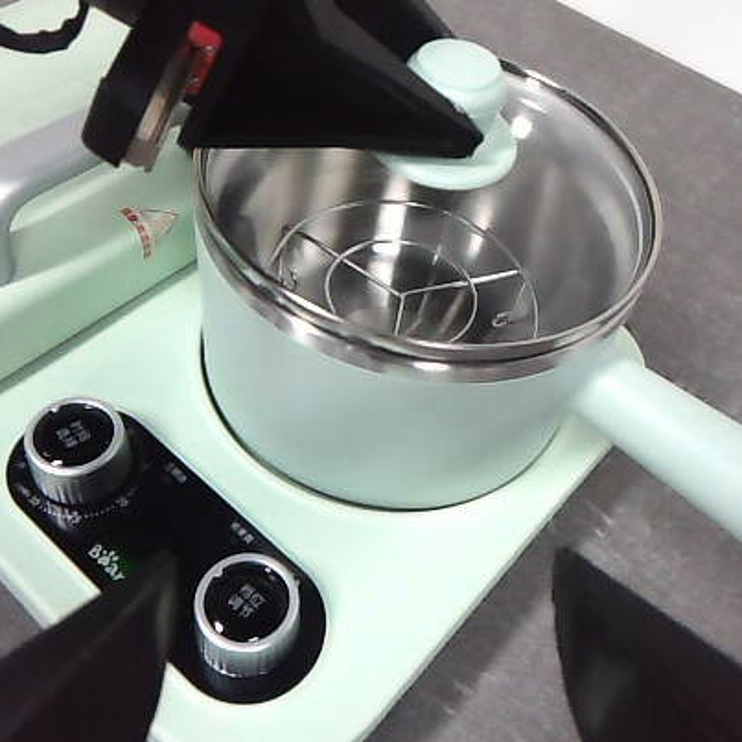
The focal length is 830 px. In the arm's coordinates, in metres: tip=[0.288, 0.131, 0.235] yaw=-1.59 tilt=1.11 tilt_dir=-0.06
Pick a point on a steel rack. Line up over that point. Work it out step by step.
Steel rack: at (405, 282)
Where the gripper would land: below the image
Offset right in the image ≈ 0.026 m
Offset up in the image ≈ 0.198 m
Image right, in the arm's axes = (cos(yaw), sin(yaw)) = (cos(-1.59), sin(-1.59)) = (-0.019, -1.000)
Image up, in the arm's axes = (-sin(yaw), cos(yaw)) = (1.000, -0.019)
Move = offset right × image right + offset up × image up = 0.026 × (-0.019, -1.000) + 0.198 × (1.000, -0.019) = (0.198, -0.030) m
New position = tip + move = (0.288, 0.131) + (0.198, -0.030) = (0.486, 0.101) m
Distance to move = √(0.198² + (-0.030)²) = 0.200 m
Already lined up (within 0.02 m)? 0.200 ≥ 0.02, so no
